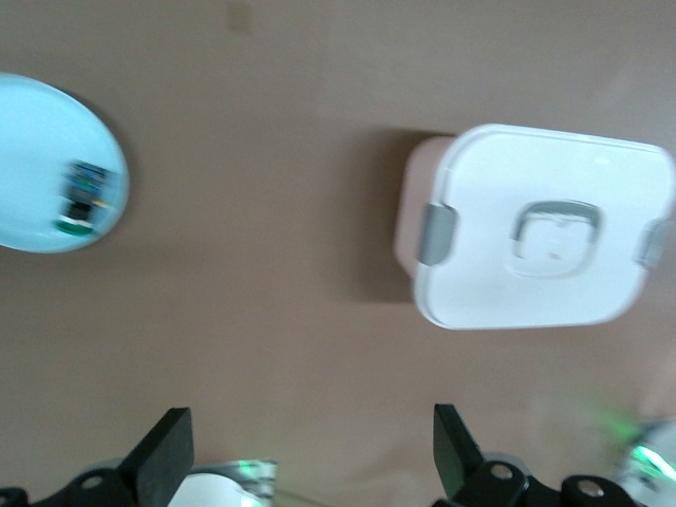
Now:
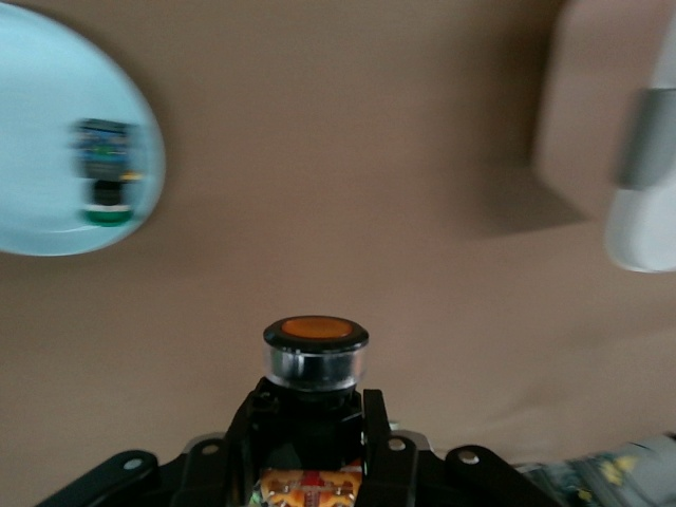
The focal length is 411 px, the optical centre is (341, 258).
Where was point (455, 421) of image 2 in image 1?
[331, 470]
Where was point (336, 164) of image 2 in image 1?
[251, 224]
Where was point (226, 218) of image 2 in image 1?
[162, 248]
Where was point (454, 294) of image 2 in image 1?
[334, 343]
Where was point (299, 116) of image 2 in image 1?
[229, 187]
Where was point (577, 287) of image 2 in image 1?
[434, 356]
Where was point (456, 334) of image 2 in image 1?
[334, 380]
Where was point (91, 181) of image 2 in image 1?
[70, 201]
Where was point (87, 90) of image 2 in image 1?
[85, 143]
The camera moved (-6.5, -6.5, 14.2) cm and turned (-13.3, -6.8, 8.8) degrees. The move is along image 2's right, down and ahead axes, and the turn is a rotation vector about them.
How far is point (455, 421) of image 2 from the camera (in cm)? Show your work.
In image 1: (331, 470)
Lens distortion: small
With the camera's turn undone = (331, 470) rotated by (13.3, 6.8, -8.8) degrees = (402, 357)
Disparity in y = 357 - 421 = -64 px
Pixels from centre = 357 - 258 = 99 px
Depth = (focal length * move down - pixels from centre * move ahead) / disparity = (411 * (-6.5) - 99 * 14.2) / (-64) = (-2671.5 - 1405.8) / (-64) = -4077.3 / (-64) = 63.7 cm
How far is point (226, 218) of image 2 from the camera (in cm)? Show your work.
In image 1: (162, 248)
Lens distortion: small
With the camera's turn undone = (162, 248) rotated by (13.3, 6.8, -8.8) degrees = (207, 177)
Disparity in y = 177 - 218 = -41 px
Pixels from centre = 177 - 258 = -81 px
Depth = (focal length * move down - pixels from centre * move ahead) / disparity = (411 * (-6.5) - (-81) * 14.2) / (-41) = (-2671.5 - (-1150.2)) / (-41) = -1521.3 / (-41) = 37.1 cm
